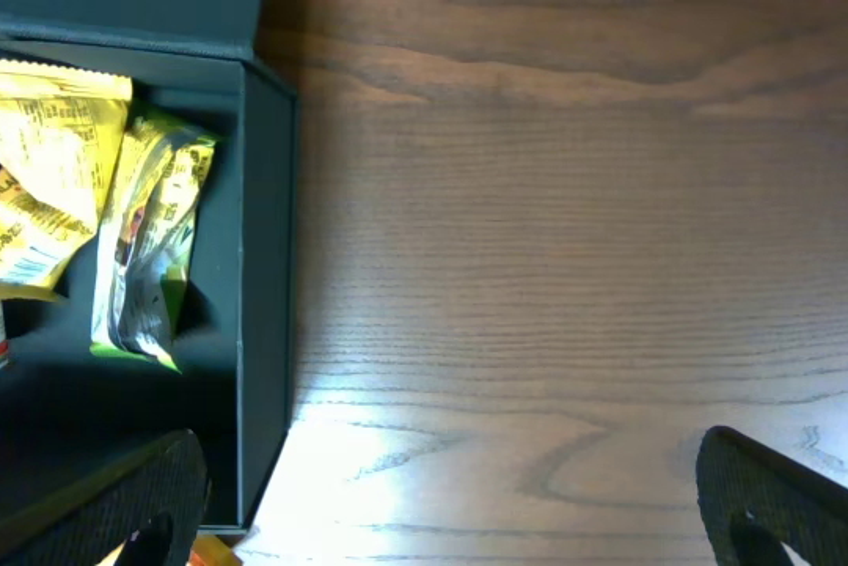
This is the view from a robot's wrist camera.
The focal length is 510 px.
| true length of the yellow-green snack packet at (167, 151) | 110 mm. |
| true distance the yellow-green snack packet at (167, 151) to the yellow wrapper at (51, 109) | 42 mm. |
